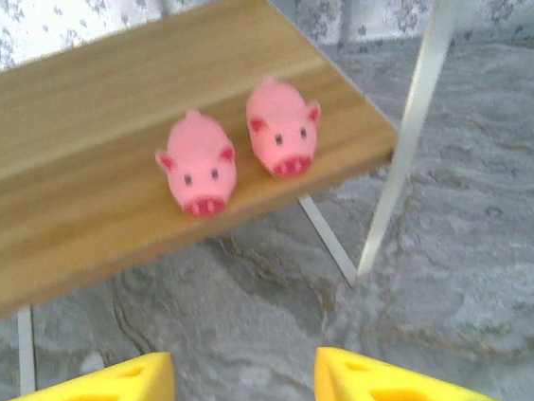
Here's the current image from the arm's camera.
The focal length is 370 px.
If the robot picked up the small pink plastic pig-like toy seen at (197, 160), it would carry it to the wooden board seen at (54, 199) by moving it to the left in the frame.
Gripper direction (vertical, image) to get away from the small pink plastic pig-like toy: down.
